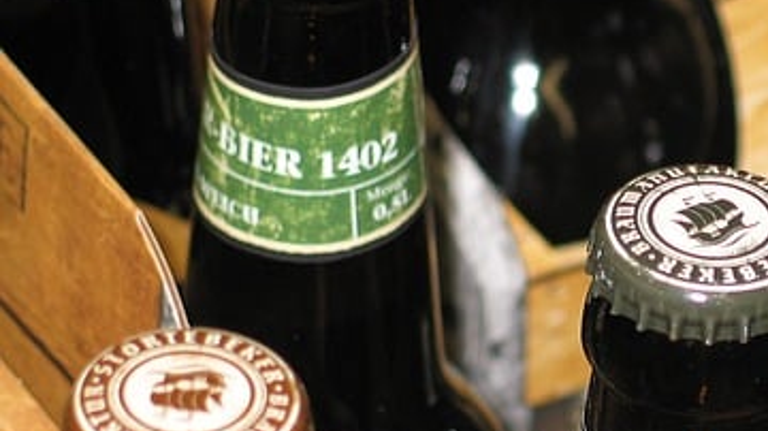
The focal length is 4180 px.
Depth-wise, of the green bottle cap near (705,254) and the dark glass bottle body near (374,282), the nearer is the green bottle cap.
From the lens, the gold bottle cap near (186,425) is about fifty-four centimetres away.
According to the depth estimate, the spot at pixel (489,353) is seventy-three centimetres from the camera.
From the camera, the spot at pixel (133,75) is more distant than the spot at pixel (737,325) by fifteen centimetres.
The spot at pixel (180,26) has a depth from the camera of seventy-two centimetres.
